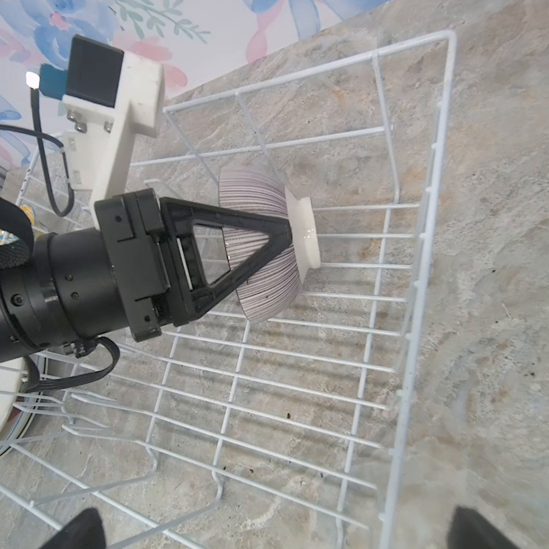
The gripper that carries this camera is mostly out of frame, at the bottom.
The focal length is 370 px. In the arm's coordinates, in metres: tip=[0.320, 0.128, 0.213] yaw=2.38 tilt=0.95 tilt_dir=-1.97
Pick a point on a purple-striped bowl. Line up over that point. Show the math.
Purple-striped bowl: at (275, 291)
Where the gripper would land: (398, 497)
Error right in the image ~ -0.052 m
Error up in the image ~ 0.126 m
Image right, in the arm's axes = (cos(yaw), sin(yaw)) = (cos(2.38), sin(2.38)) = (-0.724, 0.690)
Image up, in the arm's axes = (-sin(yaw), cos(yaw)) = (-0.690, -0.724)
Move = error right * image right + error up * image up = -0.052 * (-0.724, 0.690) + 0.126 * (-0.690, -0.724) = (-0.049, -0.127) m
New position = tip + move = (0.320, 0.128) + (-0.049, -0.127) = (0.271, 0.001) m
Length of the move = sqrt((-0.049)**2 + (-0.127)**2) = 0.136 m
Lined up before moving (within 0.02 m)? 0.136 >= 0.02, so no
